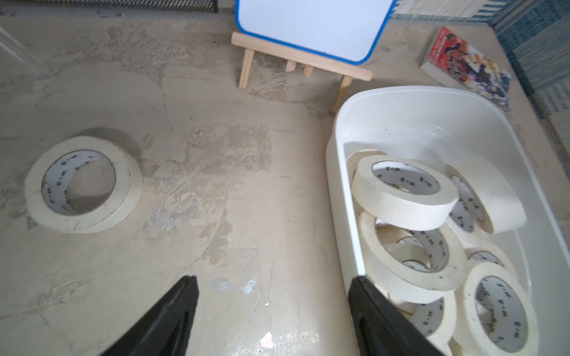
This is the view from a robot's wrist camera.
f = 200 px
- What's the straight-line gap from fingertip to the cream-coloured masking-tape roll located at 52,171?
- 32.2 cm
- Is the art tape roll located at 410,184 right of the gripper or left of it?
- Right
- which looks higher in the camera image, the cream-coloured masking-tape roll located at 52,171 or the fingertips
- The cream-coloured masking-tape roll located at 52,171
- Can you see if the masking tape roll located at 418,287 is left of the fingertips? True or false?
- False
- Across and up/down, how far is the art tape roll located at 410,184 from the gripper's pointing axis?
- Right by 19.8 cm and down by 5.9 cm
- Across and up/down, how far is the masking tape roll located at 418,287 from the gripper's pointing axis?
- Right by 14.2 cm and down by 9.7 cm
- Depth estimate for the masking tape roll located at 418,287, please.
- 19.8 cm
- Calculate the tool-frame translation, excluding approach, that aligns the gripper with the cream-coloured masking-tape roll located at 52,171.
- Left by 27.8 cm and down by 2.2 cm
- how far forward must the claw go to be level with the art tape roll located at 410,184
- 19.2 cm
